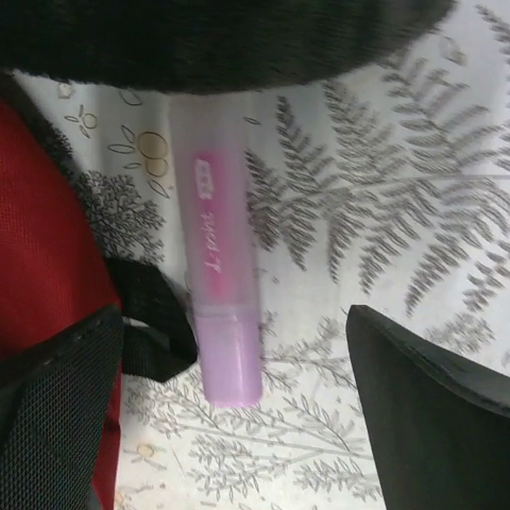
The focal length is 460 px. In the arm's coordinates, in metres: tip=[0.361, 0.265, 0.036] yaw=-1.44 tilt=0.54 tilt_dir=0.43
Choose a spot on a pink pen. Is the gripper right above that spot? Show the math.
Pink pen: at (206, 117)
Going straight down, the gripper lands at: (247, 288)
Error right in the image ~ -0.014 m
Error up in the image ~ 0.060 m
Image right, in the arm's axes = (cos(yaw), sin(yaw)) = (cos(-1.44), sin(-1.44)) = (0.130, -0.991)
Image up, in the arm's axes = (-sin(yaw), cos(yaw)) = (0.991, 0.130)
Move = error right * image right + error up * image up = -0.014 * (0.130, -0.991) + 0.060 * (0.991, 0.130) = (0.058, 0.022) m
Target = tip + move = (0.361, 0.265) + (0.058, 0.022) = (0.419, 0.287) m
Distance to move = sqrt(0.058**2 + 0.022**2) = 0.062 m
Lined up (within 0.02 m)? 0.062 >= 0.02, so no
